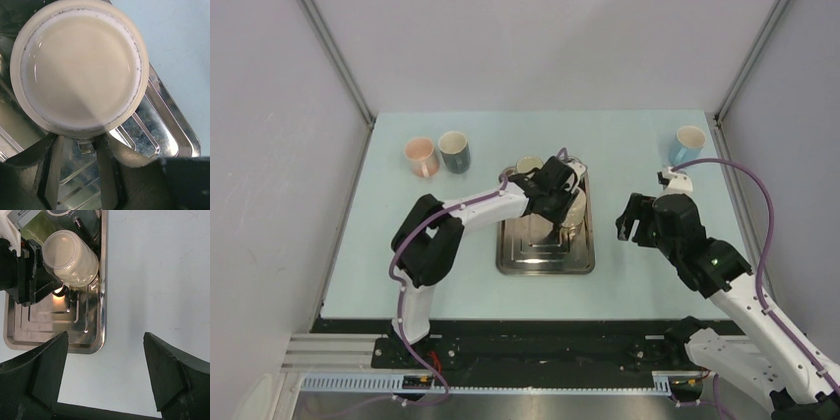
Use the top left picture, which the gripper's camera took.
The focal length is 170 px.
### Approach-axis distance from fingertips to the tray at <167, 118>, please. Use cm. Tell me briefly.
The tray at <167, 118>: 3.4 cm.

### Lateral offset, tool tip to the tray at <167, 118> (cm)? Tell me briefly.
Probably 10.3 cm to the right.

